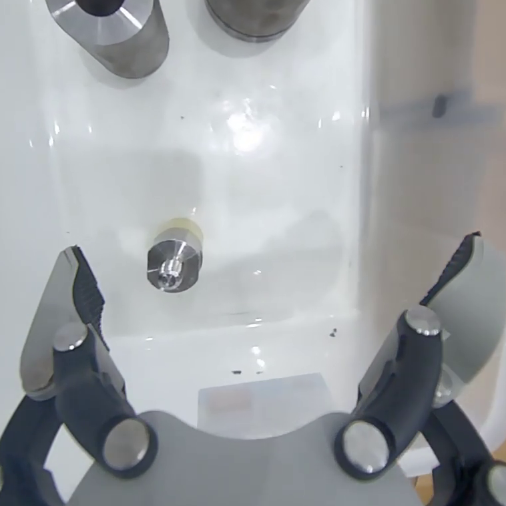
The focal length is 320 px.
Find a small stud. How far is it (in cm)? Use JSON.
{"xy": [172, 265], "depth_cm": 13.4}
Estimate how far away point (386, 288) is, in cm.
18.5
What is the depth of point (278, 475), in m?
0.053
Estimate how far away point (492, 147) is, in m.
0.107
